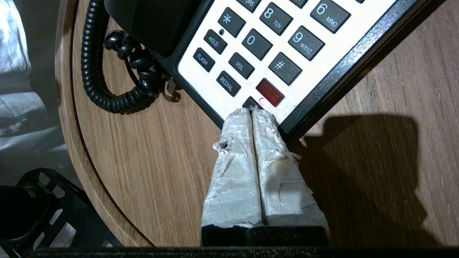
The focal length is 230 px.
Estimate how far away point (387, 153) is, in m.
0.13
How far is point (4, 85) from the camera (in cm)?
36.7
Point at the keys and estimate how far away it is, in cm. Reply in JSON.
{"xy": [258, 43], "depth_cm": 11.9}
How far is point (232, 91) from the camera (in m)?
0.13
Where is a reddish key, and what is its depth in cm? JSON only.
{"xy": [269, 92], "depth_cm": 12.0}
